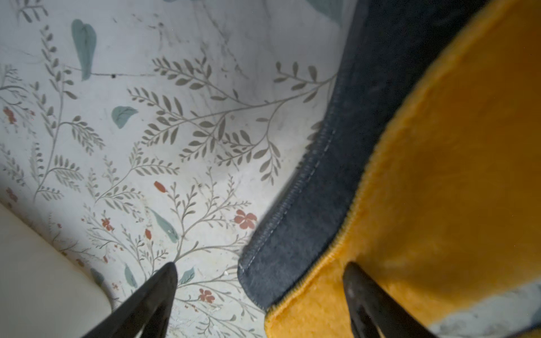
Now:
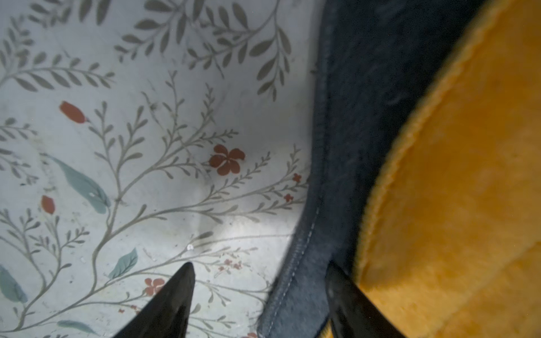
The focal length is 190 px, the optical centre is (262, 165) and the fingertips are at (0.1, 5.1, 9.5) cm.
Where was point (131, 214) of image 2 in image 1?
[190, 246]
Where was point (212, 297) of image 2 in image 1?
[244, 312]
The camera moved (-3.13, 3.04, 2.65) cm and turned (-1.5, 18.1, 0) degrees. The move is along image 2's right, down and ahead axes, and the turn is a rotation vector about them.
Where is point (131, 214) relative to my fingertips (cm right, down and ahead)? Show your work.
In image 1: (190, 246)
Lens distortion: small, but non-square pixels can throw off triangulation
Depth ≈ 9.5 cm
Right of the camera = (x - centre x) * depth / focal length = (131 - 262) * 9.5 / 190 = -6.5 cm
Down from the camera = (y - centre y) * depth / focal length = (214 - 165) * 9.5 / 190 = 2.5 cm
From the fingertips = (right, down, depth) - fingertips = (-6.5, 2.5, 9.5) - (0.1, 5.1, 9.5) = (-6.6, -2.6, 0.0) cm
Between the fingers? no
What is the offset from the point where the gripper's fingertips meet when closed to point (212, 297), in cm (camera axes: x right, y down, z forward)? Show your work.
In image 1: (244, 312)
Lens distortion: small
With the camera's turn undone = (244, 312) rotated by (1.5, -18.1, 0) degrees = (180, 316)
Disparity in x = 180 - 212 = -32 px
Pixels from centre = 180 - 262 = -82 px
Depth = (focal length * move right - pixels from centre * move ahead) / disparity = (190 * (-3.13) - (-82) * 2.65) / (-32) = (-594.7 - (-217.3)) / (-32) = -377.4 / (-32) = 11.8 cm
Right of the camera ≈ -3.1 cm
Down from the camera ≈ 7.6 cm
From the fingertips = (right, down, depth) - fingertips = (-3.1, 7.6, 11.8) - (0.1, 5.1, 9.5) = (-3.2, 2.5, 2.3) cm
Between the fingers? no
